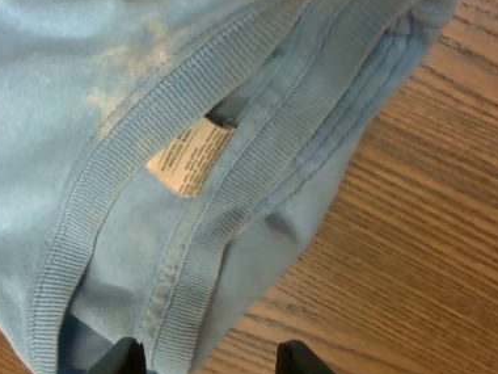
Question: gripper aperture needed for the small white tag at [181, 166]? I need it in m. Answer in a sentence.
Answer: The breadth of the small white tag at [181, 166] is about 0.016 m.

Question: Before I go further, how long is the small white tag at [181, 166]? I need it in m. Answer in a sentence.
Answer: In real life, the small white tag at [181, 166] is about 0.027 m long.

